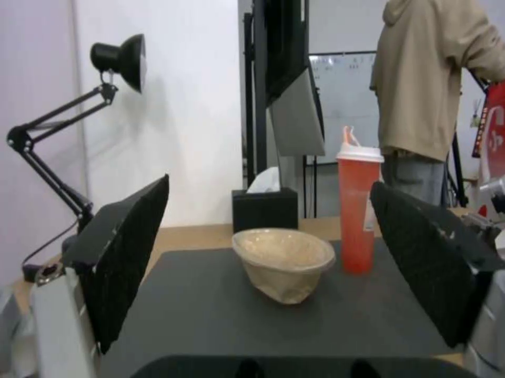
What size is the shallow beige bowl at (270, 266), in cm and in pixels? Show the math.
Physical span ≈ 13.4 cm
Edges: (256, 287), (296, 230)
Span in the image = sqrt((296 - 256)^2 + (287 - 230)^2) = 70 px
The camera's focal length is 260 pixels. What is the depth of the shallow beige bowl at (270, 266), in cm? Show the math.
Depth = focal length * physical span / span in the image = 260 * 13.4 / 70 = 49.8 cm
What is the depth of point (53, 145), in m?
0.821
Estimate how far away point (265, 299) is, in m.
0.456
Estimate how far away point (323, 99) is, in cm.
276.9
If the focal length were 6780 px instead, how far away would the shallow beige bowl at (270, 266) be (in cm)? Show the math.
Depth = focal length * physical span / span in the image = 6780 * 13.4 / 70 = 1297.9 cm
